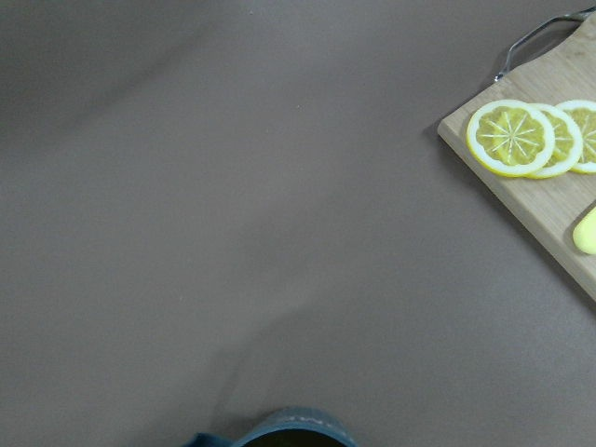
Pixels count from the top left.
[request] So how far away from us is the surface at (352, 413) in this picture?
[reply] 27.7 centimetres
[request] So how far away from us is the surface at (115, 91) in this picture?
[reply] 35.5 centimetres
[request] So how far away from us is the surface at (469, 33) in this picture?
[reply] 36.0 centimetres
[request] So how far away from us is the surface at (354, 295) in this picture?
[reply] 29.9 centimetres
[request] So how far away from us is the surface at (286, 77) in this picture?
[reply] 35.4 centimetres
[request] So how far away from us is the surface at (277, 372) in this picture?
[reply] 28.6 centimetres
